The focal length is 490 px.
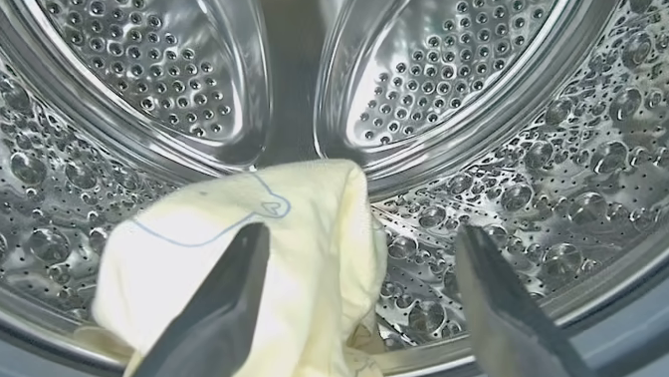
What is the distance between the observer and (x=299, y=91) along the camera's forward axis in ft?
1.450

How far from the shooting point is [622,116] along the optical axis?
1.137ft

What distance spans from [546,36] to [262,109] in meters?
0.270

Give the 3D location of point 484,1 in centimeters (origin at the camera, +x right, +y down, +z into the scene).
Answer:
(13.4, -16.6, 41.6)

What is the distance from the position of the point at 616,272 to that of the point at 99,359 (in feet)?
0.723

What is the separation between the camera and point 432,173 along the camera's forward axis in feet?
1.558

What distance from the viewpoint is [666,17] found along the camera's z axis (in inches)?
12.85

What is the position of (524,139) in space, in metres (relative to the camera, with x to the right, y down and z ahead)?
(0.172, -0.044, 0.426)

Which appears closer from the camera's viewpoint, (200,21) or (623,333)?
(623,333)

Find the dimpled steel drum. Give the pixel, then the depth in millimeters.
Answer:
(618, 70), 361 millimeters

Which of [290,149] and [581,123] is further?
[290,149]

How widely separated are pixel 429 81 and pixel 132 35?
267 mm

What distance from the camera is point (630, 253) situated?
0.202m

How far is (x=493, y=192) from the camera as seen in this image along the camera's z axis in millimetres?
418

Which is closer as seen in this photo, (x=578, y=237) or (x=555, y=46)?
(x=578, y=237)

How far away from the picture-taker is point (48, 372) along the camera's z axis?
19.0cm

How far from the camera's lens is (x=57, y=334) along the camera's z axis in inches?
7.98

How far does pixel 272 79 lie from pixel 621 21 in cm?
29.4
